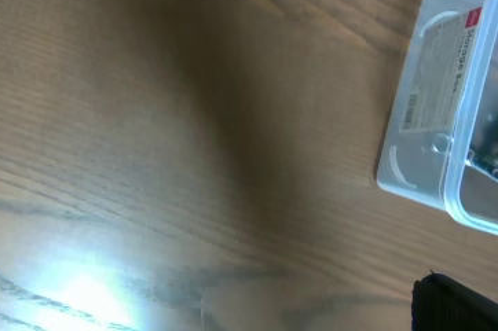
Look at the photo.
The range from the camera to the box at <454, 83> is 0.27 m.
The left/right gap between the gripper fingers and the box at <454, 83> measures 0.16 m to the right.
